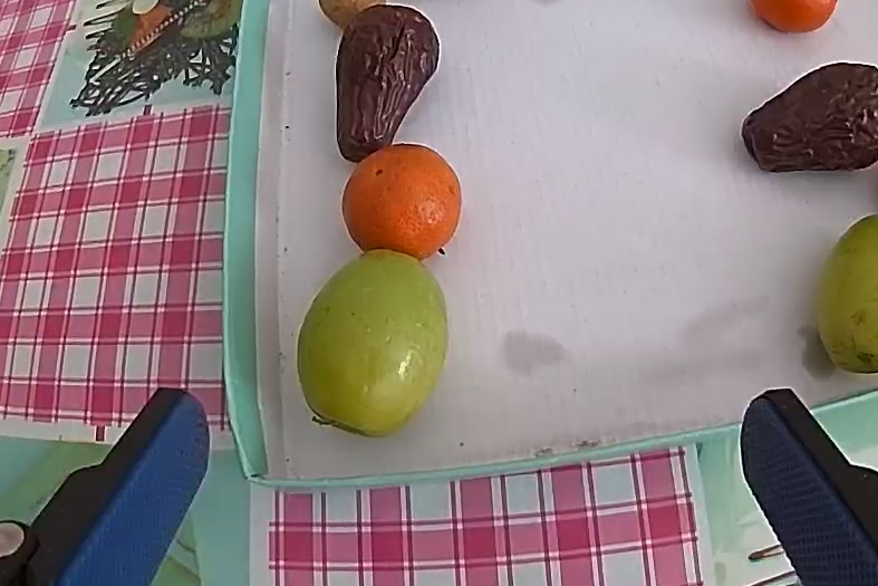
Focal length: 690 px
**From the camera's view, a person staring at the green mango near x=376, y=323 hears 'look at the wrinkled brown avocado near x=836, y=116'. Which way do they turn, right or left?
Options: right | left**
right

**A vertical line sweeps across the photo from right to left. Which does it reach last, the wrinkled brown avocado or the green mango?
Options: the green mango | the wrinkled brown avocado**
the green mango

